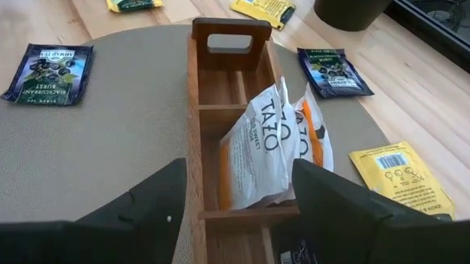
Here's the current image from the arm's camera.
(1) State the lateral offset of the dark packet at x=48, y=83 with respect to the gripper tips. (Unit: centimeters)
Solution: 16.9 centimeters to the left, approximately.
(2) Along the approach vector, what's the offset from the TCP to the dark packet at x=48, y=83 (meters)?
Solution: Approx. 0.141 meters.
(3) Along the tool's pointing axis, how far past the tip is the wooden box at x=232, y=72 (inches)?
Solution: Roughly 6.8 inches ahead of the tips.
